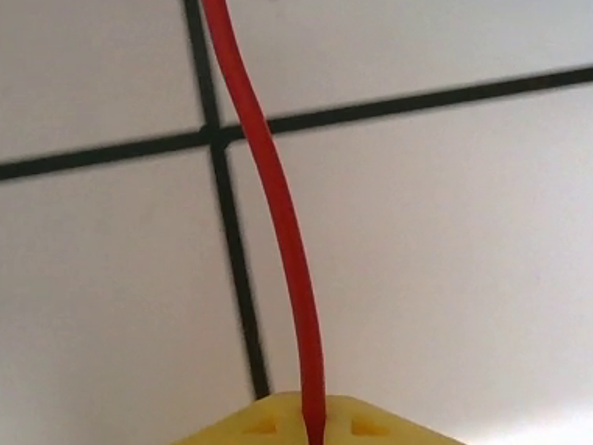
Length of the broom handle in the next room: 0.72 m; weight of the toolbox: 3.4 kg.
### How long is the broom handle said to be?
0.72 m

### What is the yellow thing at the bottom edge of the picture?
It looks like part of the gripper, probably its fingertips.

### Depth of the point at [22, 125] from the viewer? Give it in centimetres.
11.6 cm

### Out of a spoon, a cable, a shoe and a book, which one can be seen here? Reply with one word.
Cable

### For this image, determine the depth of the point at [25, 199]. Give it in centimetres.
11.6 cm

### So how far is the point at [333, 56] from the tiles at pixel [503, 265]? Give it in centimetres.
5.5 cm

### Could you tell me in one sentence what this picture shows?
A red cable runs across pale tiles with dark grout lines, with its lower end at a yellow gripper.

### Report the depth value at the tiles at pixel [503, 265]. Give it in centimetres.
12.6 cm

